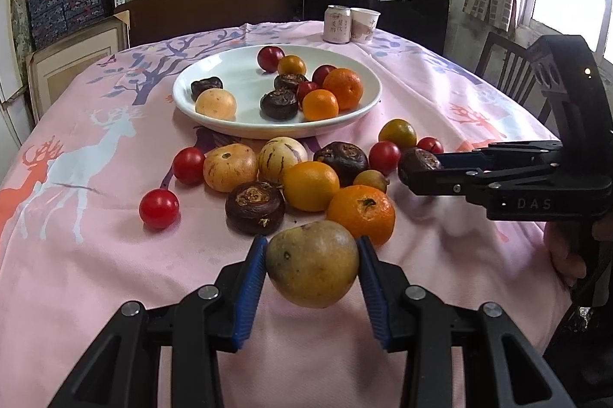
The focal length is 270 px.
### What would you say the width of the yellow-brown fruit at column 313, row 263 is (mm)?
Approx. 39 millimeters

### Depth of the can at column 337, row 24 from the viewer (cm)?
Approx. 53 centimeters

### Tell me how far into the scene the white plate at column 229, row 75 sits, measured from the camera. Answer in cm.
Approx. 35 centimeters

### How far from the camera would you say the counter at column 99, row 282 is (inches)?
Approx. 5 inches

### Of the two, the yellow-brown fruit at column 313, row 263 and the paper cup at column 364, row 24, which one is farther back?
The paper cup

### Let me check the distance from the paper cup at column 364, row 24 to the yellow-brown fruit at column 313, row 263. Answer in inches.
Approx. 24 inches

